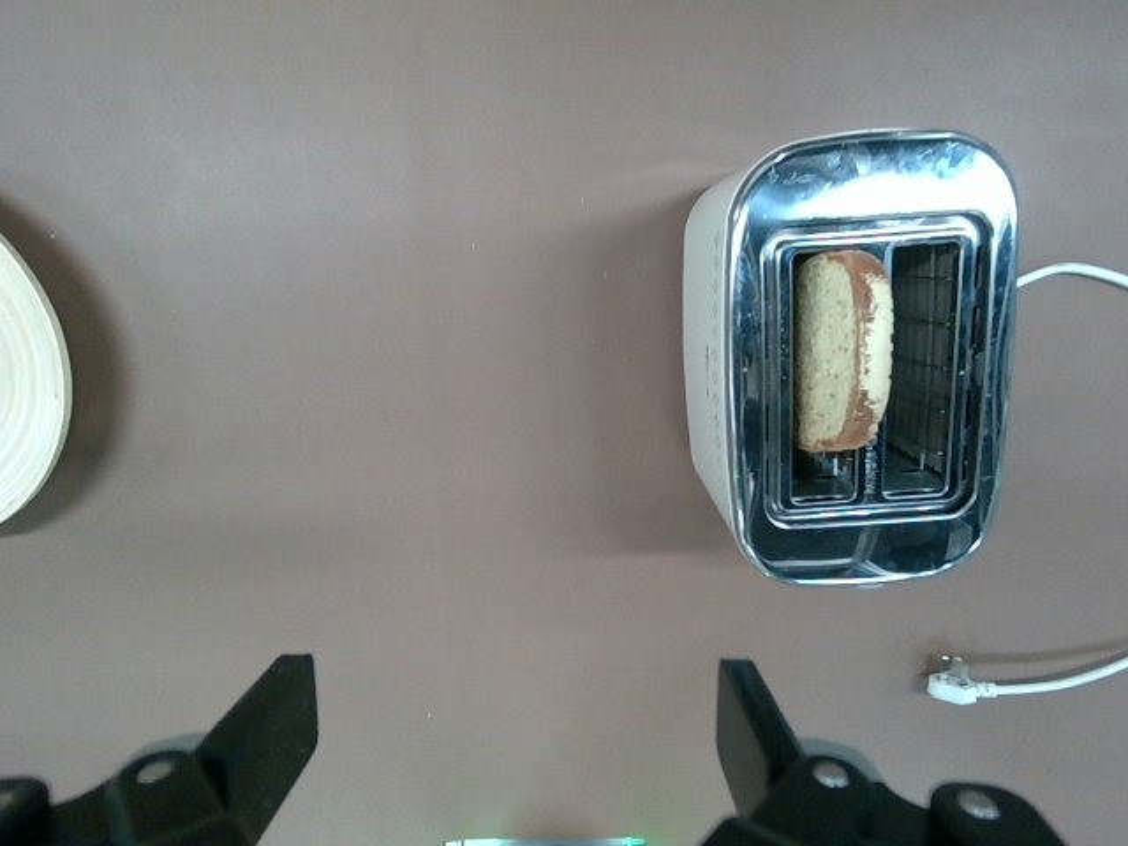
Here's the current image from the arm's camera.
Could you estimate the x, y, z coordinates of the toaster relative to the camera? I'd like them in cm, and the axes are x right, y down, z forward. (18.5, 4.8, 38.6)
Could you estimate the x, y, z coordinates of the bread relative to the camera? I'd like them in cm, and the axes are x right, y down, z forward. (13.7, -6.6, 34.4)
